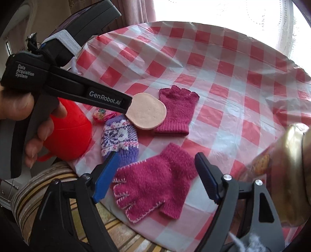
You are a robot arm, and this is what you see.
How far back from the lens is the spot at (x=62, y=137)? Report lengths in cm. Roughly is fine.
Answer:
18 centimetres.
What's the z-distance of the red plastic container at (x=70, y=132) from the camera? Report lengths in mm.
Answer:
190 millimetres.
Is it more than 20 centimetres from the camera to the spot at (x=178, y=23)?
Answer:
Yes.
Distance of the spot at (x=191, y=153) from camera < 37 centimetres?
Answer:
Yes.
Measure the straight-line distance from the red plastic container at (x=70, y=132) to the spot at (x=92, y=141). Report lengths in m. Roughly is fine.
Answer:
0.07 metres.
